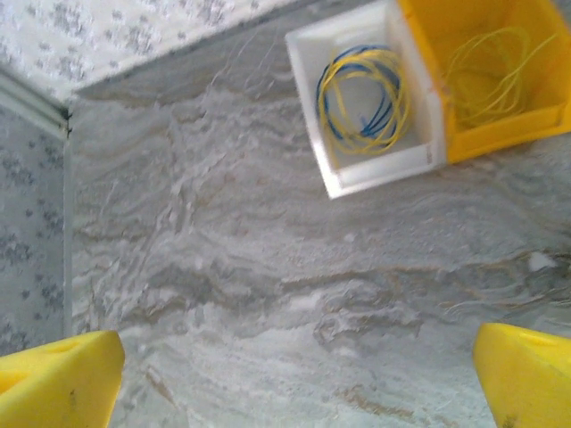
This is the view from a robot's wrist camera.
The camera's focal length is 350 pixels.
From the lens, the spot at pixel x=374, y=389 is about 13.0 in away.
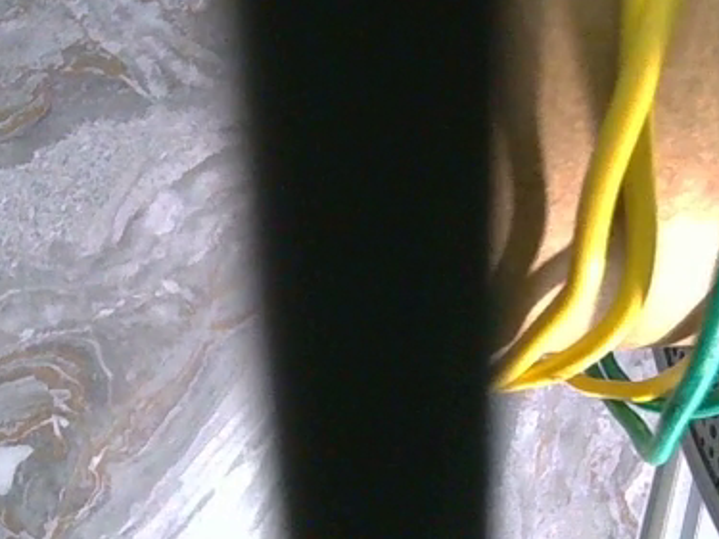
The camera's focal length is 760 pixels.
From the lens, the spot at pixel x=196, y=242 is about 14.6 in away.
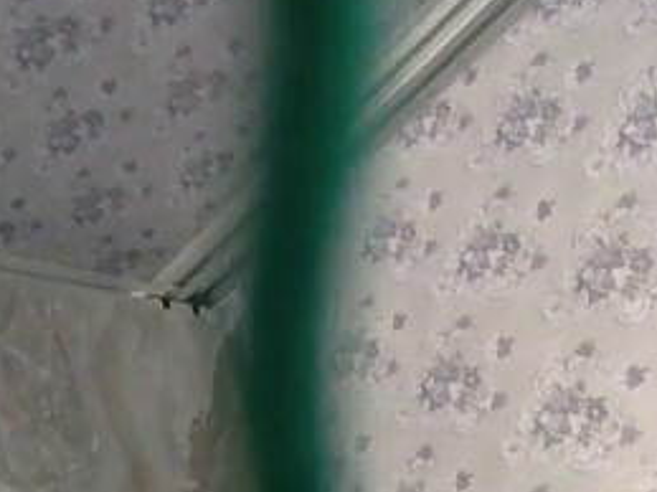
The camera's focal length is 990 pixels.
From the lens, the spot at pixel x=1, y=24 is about 22.4 in away.
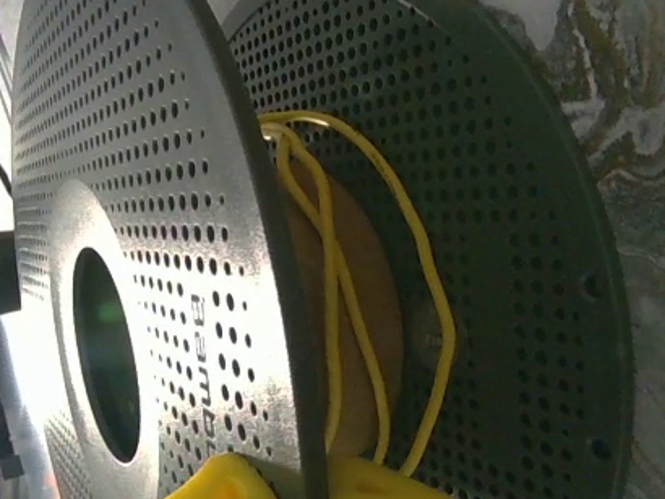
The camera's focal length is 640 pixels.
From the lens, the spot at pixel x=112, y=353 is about 6.7 in away.
